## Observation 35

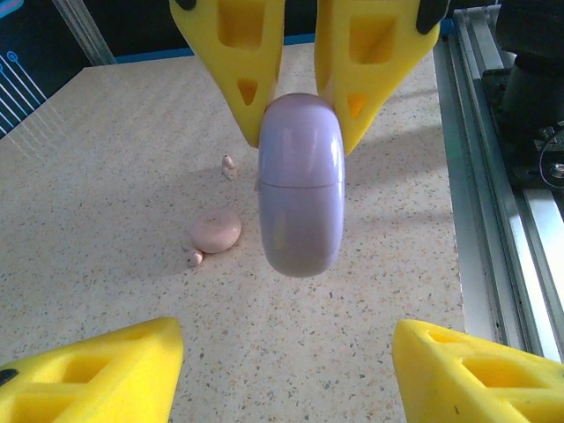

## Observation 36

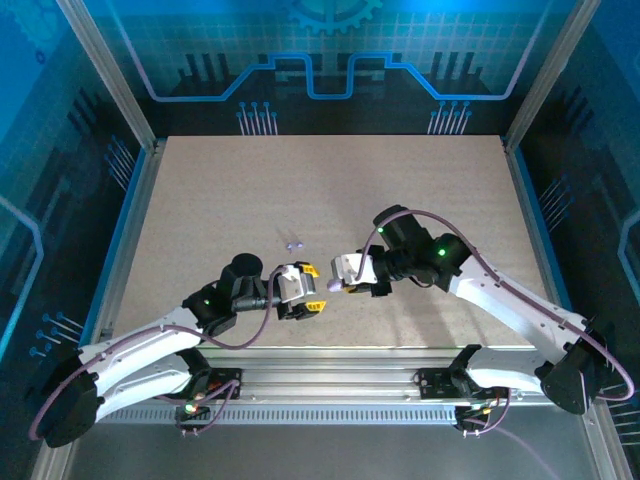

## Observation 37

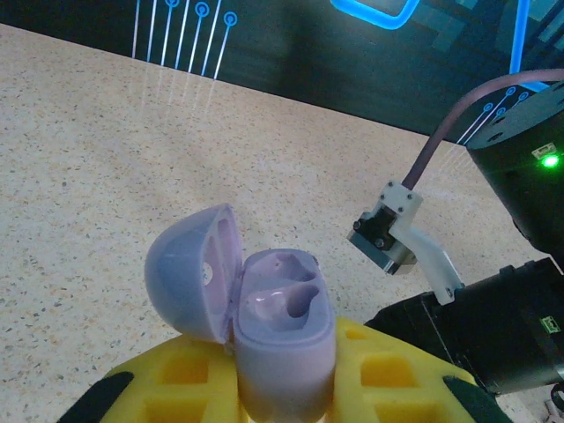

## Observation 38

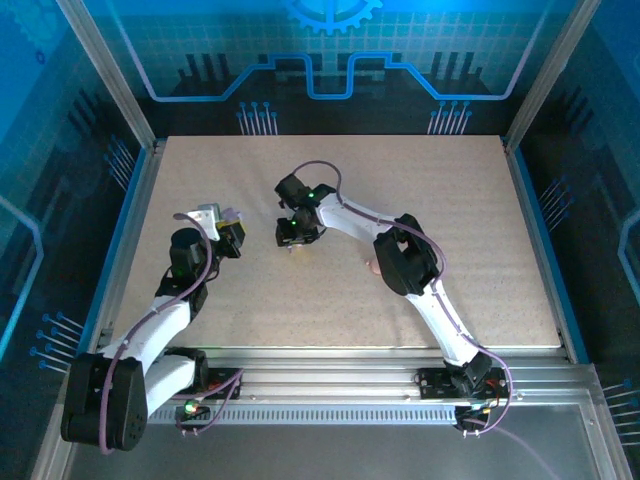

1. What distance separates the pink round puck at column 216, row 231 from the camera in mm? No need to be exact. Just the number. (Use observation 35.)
319
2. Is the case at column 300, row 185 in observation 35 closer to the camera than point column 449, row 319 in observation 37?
Yes
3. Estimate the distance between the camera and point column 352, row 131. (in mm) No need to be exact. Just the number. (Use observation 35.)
88
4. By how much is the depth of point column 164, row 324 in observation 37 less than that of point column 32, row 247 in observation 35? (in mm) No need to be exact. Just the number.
146
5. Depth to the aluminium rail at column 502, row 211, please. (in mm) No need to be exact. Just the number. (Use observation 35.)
298
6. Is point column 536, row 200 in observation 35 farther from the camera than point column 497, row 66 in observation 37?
No
